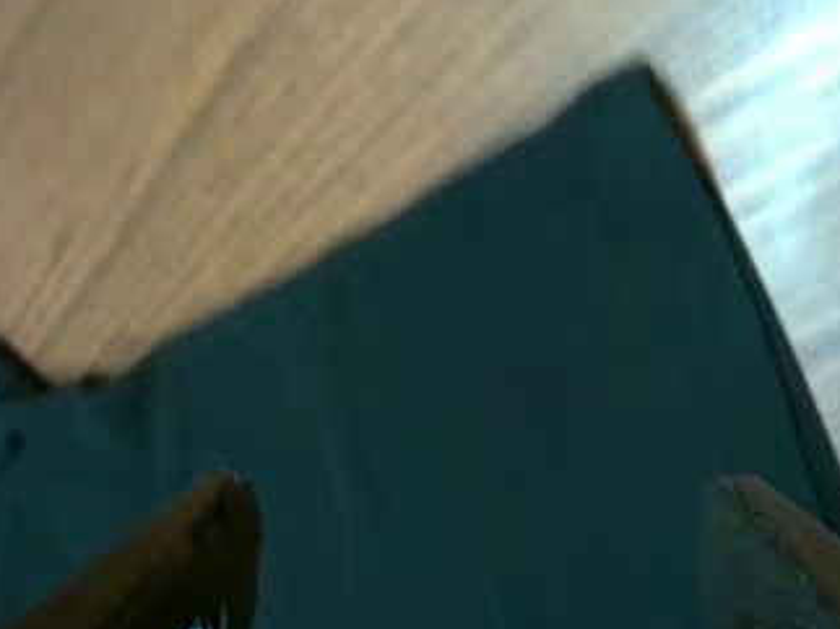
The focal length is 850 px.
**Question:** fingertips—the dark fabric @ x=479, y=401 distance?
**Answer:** 19.4 centimeters

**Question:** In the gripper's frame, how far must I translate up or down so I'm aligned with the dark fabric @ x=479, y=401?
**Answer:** down by 10.8 centimeters

